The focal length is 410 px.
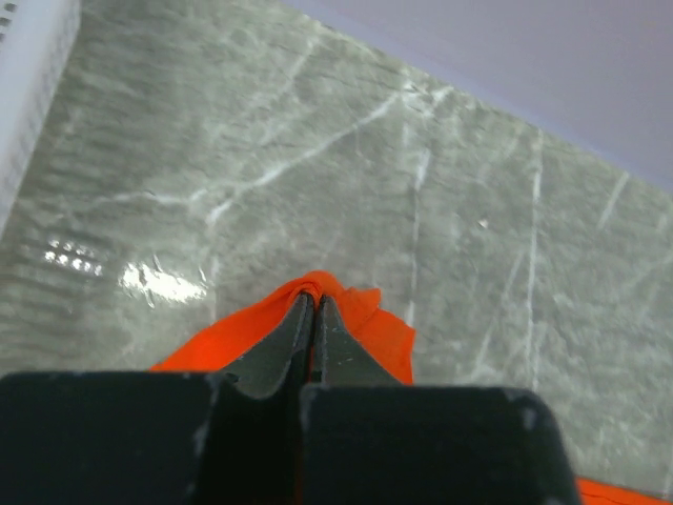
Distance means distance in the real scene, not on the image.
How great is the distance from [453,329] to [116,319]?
213 millimetres

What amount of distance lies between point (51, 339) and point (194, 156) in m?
0.129

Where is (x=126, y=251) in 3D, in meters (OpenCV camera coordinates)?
(-0.119, -0.002, 0.234)

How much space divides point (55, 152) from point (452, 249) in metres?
0.256

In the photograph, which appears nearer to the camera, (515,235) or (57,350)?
(57,350)

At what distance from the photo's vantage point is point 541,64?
272 mm

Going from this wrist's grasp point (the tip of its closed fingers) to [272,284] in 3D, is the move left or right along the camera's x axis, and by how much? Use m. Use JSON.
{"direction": "left", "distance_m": 0.033}

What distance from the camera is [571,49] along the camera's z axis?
9.98 inches

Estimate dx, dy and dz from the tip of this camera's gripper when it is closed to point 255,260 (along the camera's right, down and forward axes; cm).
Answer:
(-4.3, -1.4, 10.5)

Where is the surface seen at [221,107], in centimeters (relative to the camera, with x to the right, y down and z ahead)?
(-7.2, -9.3, 25.9)

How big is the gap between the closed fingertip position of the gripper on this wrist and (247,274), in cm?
11.3

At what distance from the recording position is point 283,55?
0.275 metres

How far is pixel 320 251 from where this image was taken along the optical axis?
26.6 cm

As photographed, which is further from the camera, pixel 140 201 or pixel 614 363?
pixel 614 363

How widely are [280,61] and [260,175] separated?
80mm

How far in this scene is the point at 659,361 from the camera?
33.4 centimetres

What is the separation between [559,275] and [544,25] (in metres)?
0.176

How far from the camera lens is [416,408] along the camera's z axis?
32mm

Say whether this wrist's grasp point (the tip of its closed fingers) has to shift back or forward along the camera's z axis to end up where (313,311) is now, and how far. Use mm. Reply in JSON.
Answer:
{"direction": "back", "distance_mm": 21}

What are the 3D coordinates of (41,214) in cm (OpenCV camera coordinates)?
(-16.2, -2.3, 22.4)

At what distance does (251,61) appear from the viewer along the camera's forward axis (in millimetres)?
268

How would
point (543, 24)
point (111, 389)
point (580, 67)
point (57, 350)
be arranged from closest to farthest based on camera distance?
point (111, 389)
point (57, 350)
point (543, 24)
point (580, 67)

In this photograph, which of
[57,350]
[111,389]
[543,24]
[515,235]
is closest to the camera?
[111,389]

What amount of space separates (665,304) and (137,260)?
0.409 meters

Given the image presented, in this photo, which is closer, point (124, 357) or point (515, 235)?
point (124, 357)

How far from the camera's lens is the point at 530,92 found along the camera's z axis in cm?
30.0

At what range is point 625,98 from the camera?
27.8cm
